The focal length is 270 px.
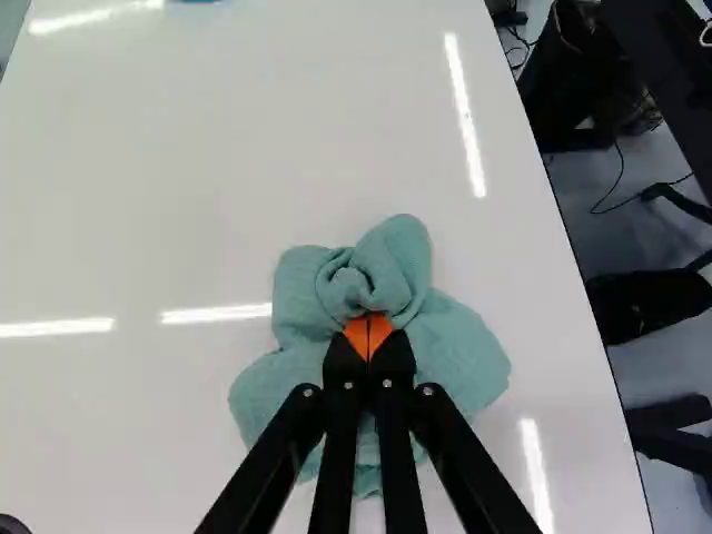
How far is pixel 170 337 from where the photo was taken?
0.705ft

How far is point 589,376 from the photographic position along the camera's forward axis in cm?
21.1

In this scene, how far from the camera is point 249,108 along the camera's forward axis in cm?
26.9

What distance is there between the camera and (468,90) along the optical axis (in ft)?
0.911

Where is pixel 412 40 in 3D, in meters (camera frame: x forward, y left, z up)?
(0.293, -0.052, 0.266)

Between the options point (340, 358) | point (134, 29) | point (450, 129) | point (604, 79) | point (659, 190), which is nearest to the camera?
point (340, 358)

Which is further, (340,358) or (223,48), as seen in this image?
(223,48)

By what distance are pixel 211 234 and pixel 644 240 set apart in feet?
4.994

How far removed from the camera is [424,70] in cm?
28.3

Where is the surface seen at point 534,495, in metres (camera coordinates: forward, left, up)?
(0.190, -0.124, -0.160)

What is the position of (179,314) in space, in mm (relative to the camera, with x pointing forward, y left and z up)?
(219, 155, -31)

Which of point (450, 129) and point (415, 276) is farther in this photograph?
point (450, 129)

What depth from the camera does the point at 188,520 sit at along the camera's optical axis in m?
0.183

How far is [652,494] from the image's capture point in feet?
2.734

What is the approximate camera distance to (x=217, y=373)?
209mm

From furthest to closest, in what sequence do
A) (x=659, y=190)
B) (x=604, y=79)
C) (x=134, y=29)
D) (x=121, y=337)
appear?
(x=659, y=190)
(x=604, y=79)
(x=134, y=29)
(x=121, y=337)

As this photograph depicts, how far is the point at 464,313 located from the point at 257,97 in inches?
11.52

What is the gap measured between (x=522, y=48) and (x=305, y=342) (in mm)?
1839

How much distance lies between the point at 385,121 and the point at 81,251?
307 millimetres

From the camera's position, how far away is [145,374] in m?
0.208

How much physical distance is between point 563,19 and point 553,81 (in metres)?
0.187

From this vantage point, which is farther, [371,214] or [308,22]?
[308,22]

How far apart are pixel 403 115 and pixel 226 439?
0.329 meters
